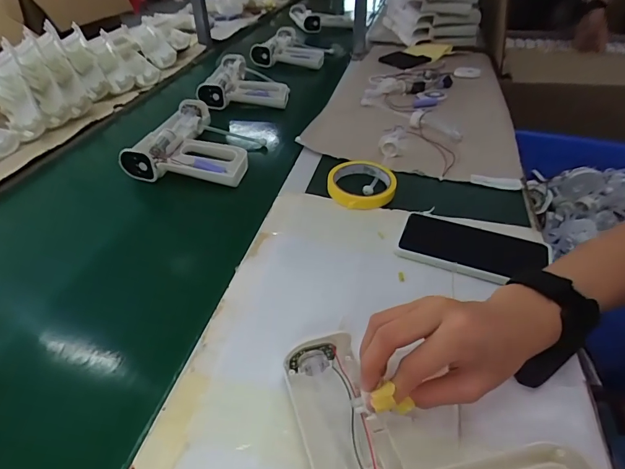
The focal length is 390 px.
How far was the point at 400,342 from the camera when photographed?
0.27m

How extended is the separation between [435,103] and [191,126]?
0.47m

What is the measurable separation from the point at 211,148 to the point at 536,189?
1.795 ft

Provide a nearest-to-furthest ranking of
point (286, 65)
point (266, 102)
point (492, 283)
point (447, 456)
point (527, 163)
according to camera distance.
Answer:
point (447, 456) < point (492, 283) < point (527, 163) < point (266, 102) < point (286, 65)

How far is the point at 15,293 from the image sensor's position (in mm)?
612

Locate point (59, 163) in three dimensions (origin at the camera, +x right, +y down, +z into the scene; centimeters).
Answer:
(-40.1, -11.2, 62.3)

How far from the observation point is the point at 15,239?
1.991 ft

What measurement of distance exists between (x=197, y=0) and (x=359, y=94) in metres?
0.73

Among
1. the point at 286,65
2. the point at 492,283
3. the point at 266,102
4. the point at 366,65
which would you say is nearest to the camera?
the point at 492,283

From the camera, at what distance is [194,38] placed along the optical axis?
1175 millimetres

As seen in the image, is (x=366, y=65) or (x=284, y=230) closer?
(x=284, y=230)

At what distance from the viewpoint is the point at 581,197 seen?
0.64 metres

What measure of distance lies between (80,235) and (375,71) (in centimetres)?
69.2

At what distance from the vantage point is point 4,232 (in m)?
0.60

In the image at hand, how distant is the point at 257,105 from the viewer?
0.83 metres

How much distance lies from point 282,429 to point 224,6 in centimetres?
170.9

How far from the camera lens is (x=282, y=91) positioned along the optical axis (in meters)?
0.86

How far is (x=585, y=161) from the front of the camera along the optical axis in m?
0.75

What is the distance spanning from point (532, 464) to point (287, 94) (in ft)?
2.54

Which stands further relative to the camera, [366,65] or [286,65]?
[286,65]

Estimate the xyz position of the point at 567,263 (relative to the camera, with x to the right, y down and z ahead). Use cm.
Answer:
(22.9, 2.6, 35.3)

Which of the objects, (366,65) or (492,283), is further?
(366,65)

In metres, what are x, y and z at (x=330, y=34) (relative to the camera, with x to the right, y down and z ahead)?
(0.059, -0.665, 1.309)
